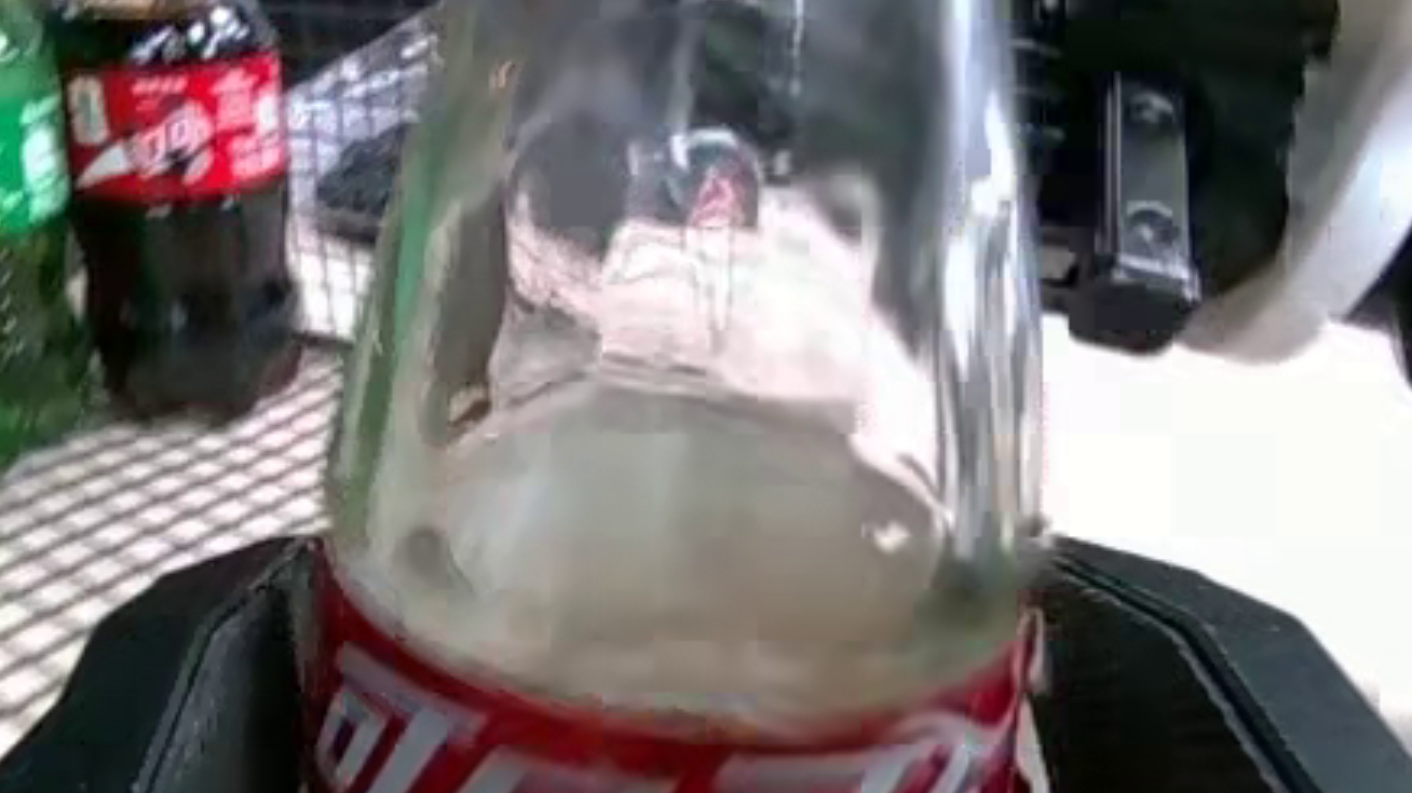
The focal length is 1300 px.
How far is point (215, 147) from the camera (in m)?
0.335
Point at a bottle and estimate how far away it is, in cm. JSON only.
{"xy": [173, 79], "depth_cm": 32.5}
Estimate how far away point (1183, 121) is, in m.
0.165
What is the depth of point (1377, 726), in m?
0.068
